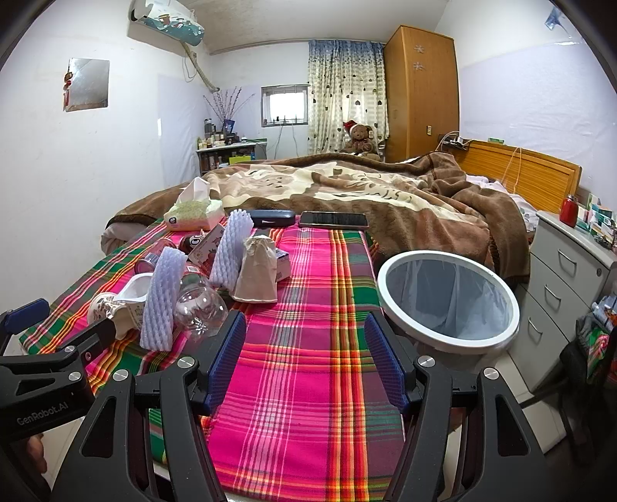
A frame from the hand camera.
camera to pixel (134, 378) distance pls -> 6.3 cm
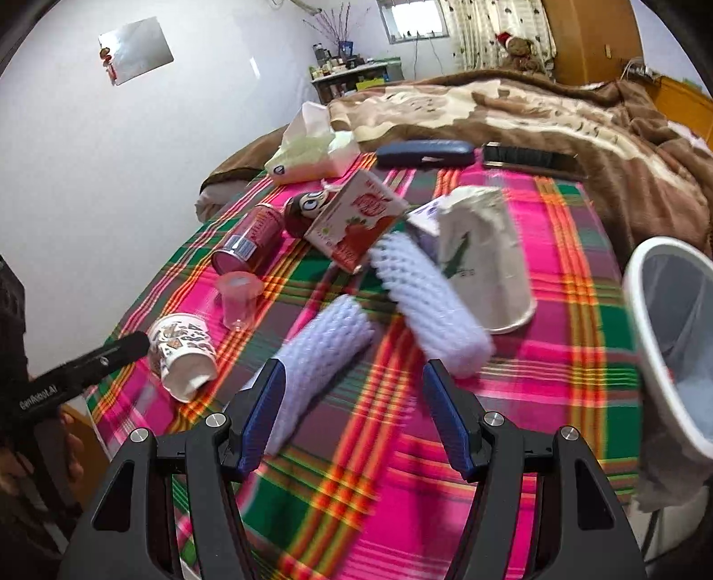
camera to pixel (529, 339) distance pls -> 15.6 cm
